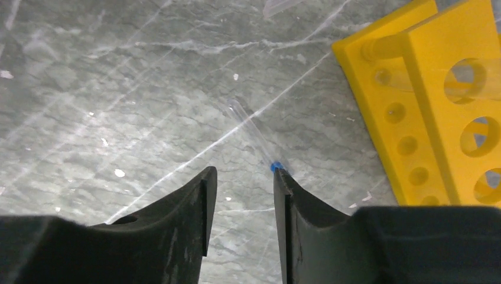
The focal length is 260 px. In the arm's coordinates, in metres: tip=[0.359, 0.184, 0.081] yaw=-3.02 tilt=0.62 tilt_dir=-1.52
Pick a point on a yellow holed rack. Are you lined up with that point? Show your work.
Yellow holed rack: pixel (426, 110)
Going straight down, the gripper lands at: (244, 140)
Error right in the image ≈ 0.092 m
Error up in the image ≈ 0.038 m
Image right, in the arm's axes = (cos(yaw), sin(yaw)) = (cos(-3.02), sin(-3.02)) = (-0.993, -0.121)
Image up, in the arm's axes = (-sin(yaw), cos(yaw)) = (0.121, -0.993)
Move = error right × image right + error up × image up = 0.092 × (-0.993, -0.121) + 0.038 × (0.121, -0.993) = (-0.087, -0.049) m
New position = tip + move = (0.359, 0.184) + (-0.087, -0.049) = (0.272, 0.135) m
Distance to move = √((-0.087)² + (-0.049)²) = 0.100 m
Lined up (within 0.02 m)? 0.100 ≥ 0.02, so no
